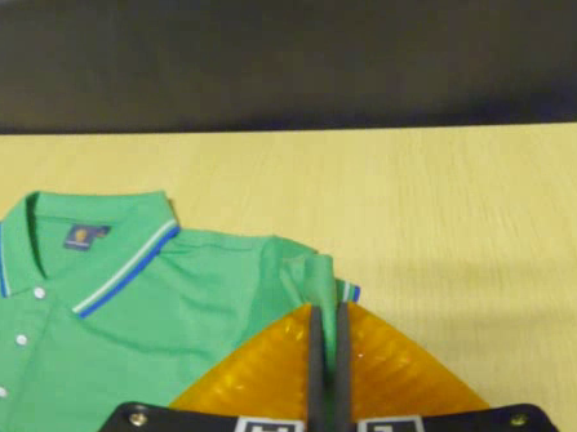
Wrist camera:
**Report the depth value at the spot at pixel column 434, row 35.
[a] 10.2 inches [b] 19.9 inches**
[a] 10.2 inches

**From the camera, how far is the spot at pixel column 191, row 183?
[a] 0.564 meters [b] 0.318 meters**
[b] 0.318 meters

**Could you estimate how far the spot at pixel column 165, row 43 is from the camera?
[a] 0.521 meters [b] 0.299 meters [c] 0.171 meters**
[b] 0.299 meters

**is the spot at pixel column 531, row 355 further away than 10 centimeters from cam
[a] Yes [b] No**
[a] Yes

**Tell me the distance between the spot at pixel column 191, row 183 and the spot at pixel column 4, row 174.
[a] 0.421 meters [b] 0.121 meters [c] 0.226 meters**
[c] 0.226 meters

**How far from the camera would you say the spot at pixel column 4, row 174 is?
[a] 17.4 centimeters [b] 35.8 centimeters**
[b] 35.8 centimeters

